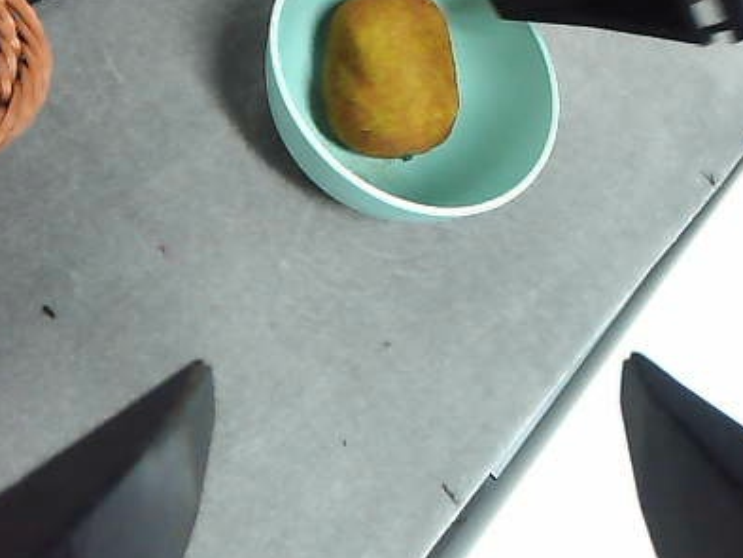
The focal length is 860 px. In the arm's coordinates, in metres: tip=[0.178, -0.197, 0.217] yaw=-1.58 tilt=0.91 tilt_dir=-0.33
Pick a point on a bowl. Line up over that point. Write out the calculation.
Bowl: at (509, 144)
Where the gripper would land: (201, 523)
Offset right in the picture: about 0.103 m
Offset up in the picture: about 0.145 m
Picture right, in the arm's axes = (cos(yaw), sin(yaw)) = (cos(-1.58), sin(-1.58)) = (-0.009, -1.000)
Picture up, in the arm's axes = (-sin(yaw), cos(yaw)) = (1.000, -0.009)
Move = offset right * picture right + offset up * picture up = 0.103 * (-0.009, -1.000) + 0.145 * (1.000, -0.009) = (0.144, -0.104) m
New position = tip + move = (0.178, -0.197) + (0.144, -0.104) = (0.322, -0.301) m
Distance to move = sqrt(0.144^2 + (-0.104)^2) = 0.178 m
Lined up to begin with (within 0.02 m)? 0.178 >= 0.02, so no
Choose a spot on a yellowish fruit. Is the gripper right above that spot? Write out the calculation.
Yellowish fruit: at (390, 72)
Where the gripper would land: (201, 523)
Offset right in the picture: about 0.044 m
Offset up in the picture: about 0.156 m
Picture right, in the arm's axes = (cos(yaw), sin(yaw)) = (cos(-1.58), sin(-1.58)) = (-0.009, -1.000)
Picture up, in the arm's axes = (-sin(yaw), cos(yaw)) = (1.000, -0.009)
Move = offset right * picture right + offset up * picture up = 0.044 * (-0.009, -1.000) + 0.156 * (1.000, -0.009) = (0.156, -0.045) m
New position = tip + move = (0.178, -0.197) + (0.156, -0.045) = (0.334, -0.242) m
Distance to move = sqrt(0.156^2 + (-0.045)^2) = 0.162 m
Lined up (within 0.02 m)? 0.162 >= 0.02, so no
